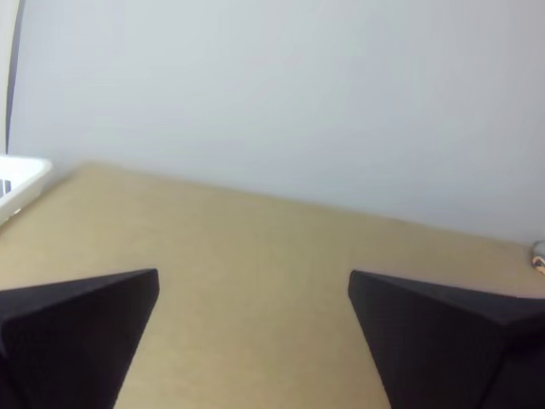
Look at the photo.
Question: closest to cam between the surface at [508, 226] and the surface at [244, 378]?
Answer: surface at [244, 378]

Question: Tell me the distance from the camera to the surface at [258, 191]. (in cm) Just the number.
Answer: 79.2

Question: Can you measure the surface at [151, 39] to the surface at [444, 94], in cm? Just the number.
Answer: 72.7

Question: dist the surface at [244, 378] to the surface at [276, 71], in cm? Just the number.
Answer: 63.7

Question: depth from camera for the surface at [444, 94]
(in cm) Just the number.
Answer: 71.3

Question: Camera-to-surface at [281, 94] range, in cm? Just the number.
Answer: 70.9

Question: Give the depth of the surface at [276, 71] relative to the camera. (in cm) Just the number.
Answer: 68.8

